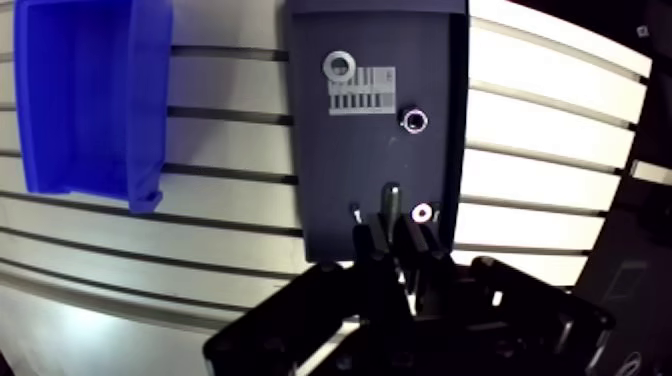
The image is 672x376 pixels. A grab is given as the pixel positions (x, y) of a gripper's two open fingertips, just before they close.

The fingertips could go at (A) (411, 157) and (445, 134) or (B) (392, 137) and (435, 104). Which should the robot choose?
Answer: B

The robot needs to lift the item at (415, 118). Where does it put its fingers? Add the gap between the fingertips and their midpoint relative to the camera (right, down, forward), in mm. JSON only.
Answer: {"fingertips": [[393, 135], [429, 100]], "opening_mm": 39, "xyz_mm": [69, -56, 284]}

